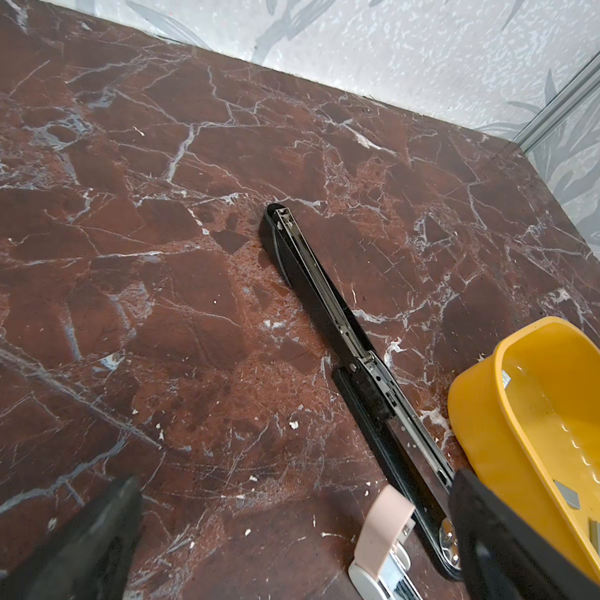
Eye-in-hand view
The yellow tray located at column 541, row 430 appears at a camera distance of 12.7 in.
The arm's lateral step to align the jaws with the yellow tray is 9.4 in to the right.
